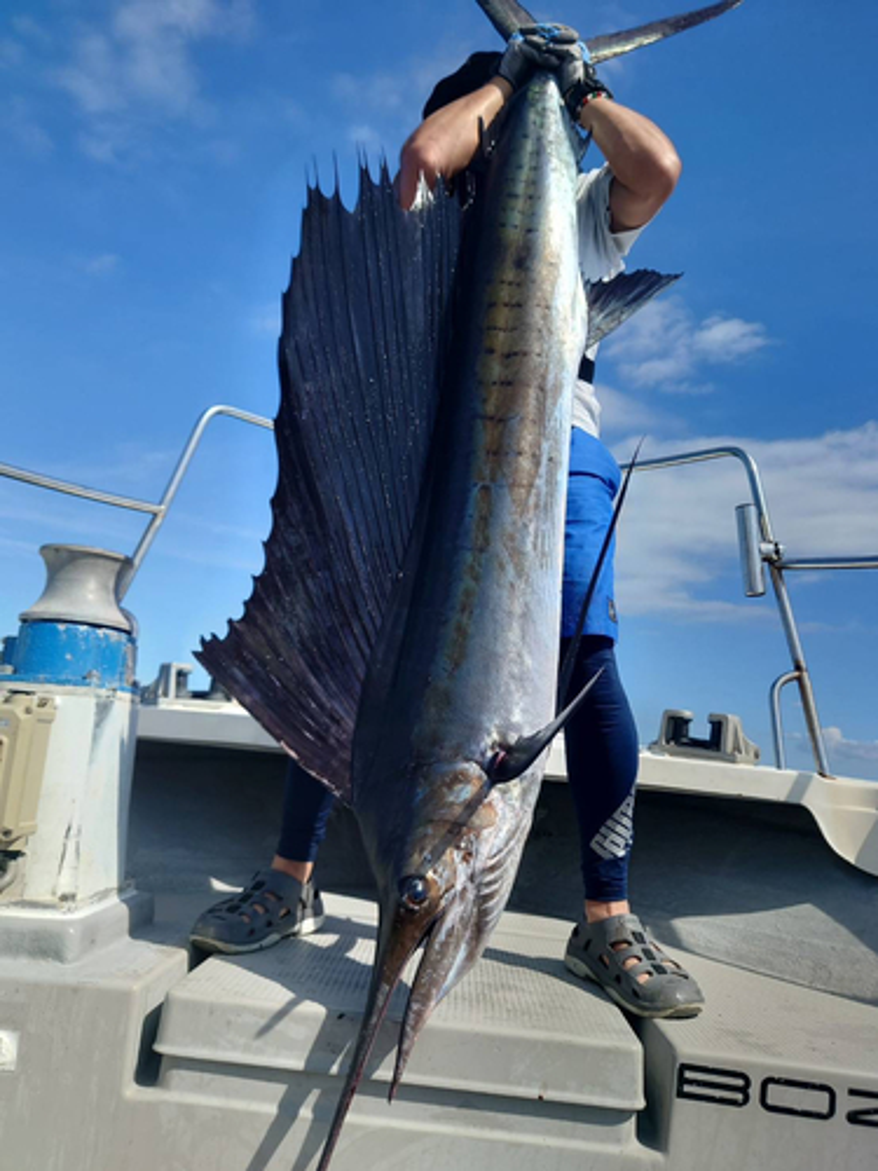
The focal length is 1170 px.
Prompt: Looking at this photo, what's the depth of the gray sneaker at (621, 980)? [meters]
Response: 1.91 meters

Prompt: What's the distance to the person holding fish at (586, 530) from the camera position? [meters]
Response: 2.14 meters

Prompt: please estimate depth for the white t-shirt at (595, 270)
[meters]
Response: 2.31 meters

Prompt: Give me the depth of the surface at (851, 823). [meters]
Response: 2.45 meters

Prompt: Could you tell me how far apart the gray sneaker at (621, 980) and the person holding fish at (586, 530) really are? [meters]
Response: 0.78 meters

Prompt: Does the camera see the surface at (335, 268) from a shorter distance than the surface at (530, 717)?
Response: no

